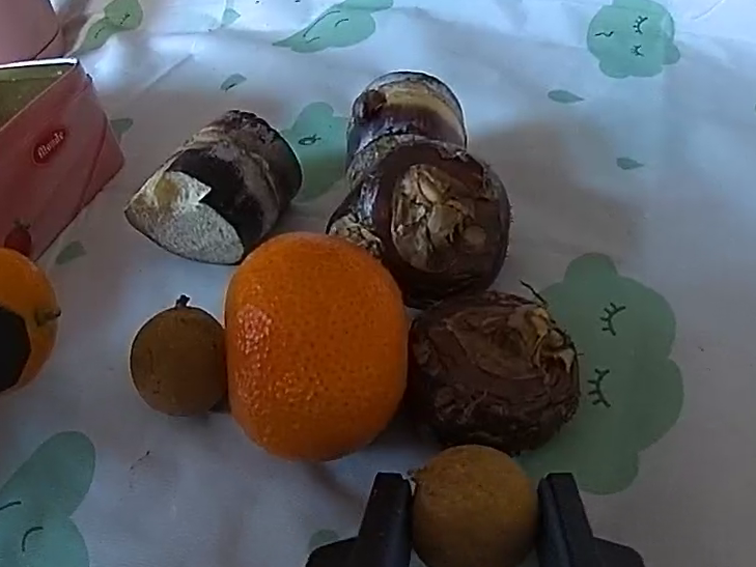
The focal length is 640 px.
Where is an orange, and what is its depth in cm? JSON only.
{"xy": [313, 313], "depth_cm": 11.6}
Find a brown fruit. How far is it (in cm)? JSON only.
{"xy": [175, 360], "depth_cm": 13.6}
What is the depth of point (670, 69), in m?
0.249
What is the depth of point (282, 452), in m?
0.125
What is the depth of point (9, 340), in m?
0.098
